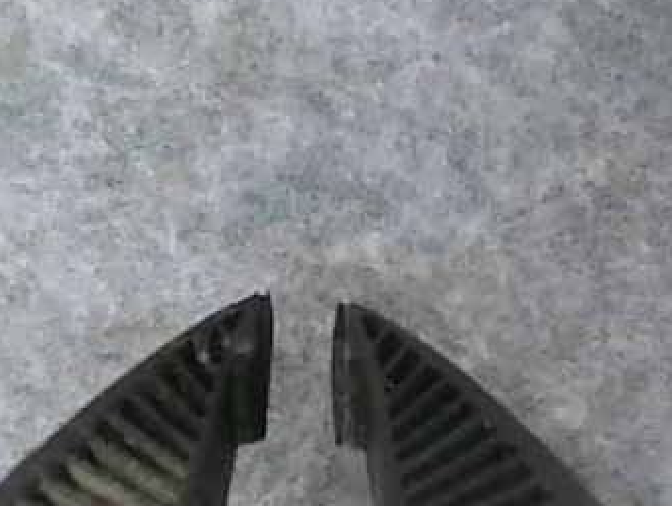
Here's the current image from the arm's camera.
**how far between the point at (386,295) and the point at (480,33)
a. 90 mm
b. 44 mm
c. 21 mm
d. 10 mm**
b

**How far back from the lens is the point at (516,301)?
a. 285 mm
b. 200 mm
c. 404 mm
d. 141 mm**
d

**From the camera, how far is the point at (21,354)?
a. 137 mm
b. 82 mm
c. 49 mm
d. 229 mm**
a

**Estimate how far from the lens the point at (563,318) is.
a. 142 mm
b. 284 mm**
a

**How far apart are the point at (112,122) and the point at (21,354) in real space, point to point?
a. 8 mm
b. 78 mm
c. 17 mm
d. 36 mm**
d

